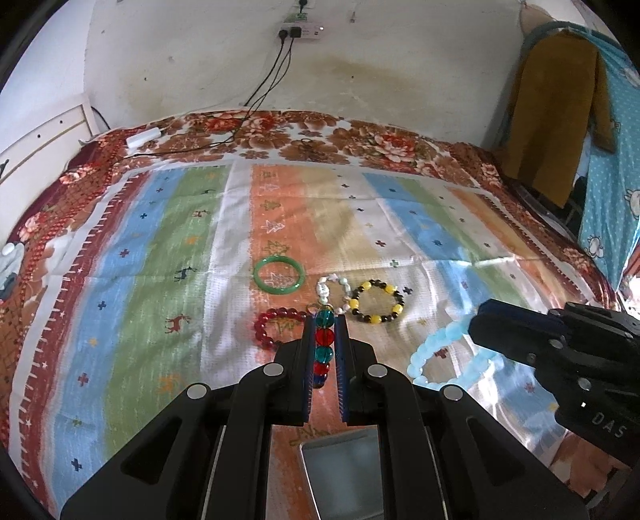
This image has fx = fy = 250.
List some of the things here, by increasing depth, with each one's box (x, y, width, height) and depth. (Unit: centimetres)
- dark red bead bracelet: [254, 307, 54, 42], 27.3 cm
- black and yellow bracelet: [348, 279, 56, 45], 33.7 cm
- white bead bracelet: [316, 273, 35, 41], 34.8 cm
- white power adapter: [126, 127, 35, 22], 62.2 cm

